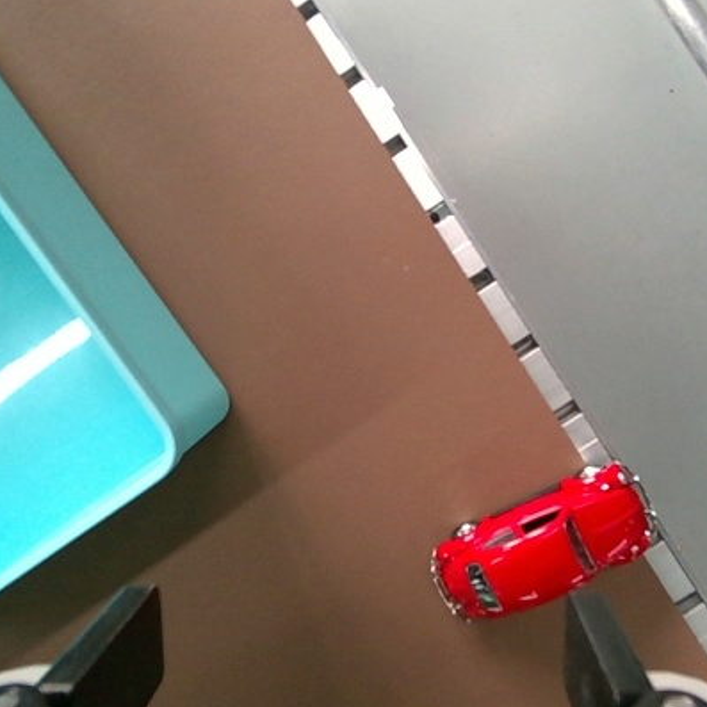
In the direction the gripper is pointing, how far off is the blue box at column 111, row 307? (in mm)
126 millimeters along the approach axis.

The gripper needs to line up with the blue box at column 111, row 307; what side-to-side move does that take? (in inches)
My estimate is 4 inches left.

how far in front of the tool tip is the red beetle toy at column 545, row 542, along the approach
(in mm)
152 millimeters forward.

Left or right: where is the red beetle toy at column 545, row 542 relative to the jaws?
Looks like right.

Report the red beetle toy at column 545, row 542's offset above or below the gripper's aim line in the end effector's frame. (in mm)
You'd move 46 millimeters down.

